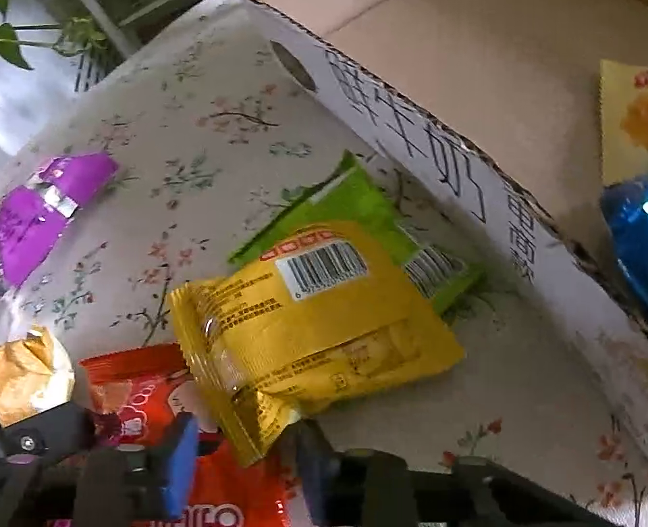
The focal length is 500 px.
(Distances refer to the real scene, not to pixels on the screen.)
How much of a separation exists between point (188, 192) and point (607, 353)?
0.690 feet

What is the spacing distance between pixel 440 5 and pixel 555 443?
0.23 meters

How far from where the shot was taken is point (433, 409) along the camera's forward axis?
0.16 meters

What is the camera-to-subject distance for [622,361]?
11.7 cm

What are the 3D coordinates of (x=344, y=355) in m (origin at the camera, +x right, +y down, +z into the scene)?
(0.007, 0.028, 0.152)

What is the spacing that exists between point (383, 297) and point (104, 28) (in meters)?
0.55

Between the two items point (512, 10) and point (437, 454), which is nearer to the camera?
point (437, 454)

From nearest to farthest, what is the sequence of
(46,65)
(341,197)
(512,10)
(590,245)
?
1. (590,245)
2. (341,197)
3. (512,10)
4. (46,65)

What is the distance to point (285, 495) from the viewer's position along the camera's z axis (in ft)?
0.52

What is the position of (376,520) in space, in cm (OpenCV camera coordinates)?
(0.9, 3.8, 6.8)

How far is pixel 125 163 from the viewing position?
0.969 feet

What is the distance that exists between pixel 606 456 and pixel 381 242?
11.0 centimetres

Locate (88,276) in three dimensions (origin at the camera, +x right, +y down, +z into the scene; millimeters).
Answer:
(-126, 6, 249)

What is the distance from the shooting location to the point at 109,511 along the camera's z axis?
0.06 m

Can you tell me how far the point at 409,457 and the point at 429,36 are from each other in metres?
0.20

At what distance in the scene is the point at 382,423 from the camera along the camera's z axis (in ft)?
0.55

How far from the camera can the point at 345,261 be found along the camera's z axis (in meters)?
0.17

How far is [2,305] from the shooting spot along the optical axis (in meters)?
0.26

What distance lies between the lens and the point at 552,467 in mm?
142

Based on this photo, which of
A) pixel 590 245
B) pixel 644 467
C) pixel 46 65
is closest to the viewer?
pixel 644 467

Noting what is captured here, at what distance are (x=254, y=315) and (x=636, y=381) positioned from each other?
11.8 cm

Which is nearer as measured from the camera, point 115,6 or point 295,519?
point 295,519

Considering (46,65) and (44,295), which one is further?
(46,65)
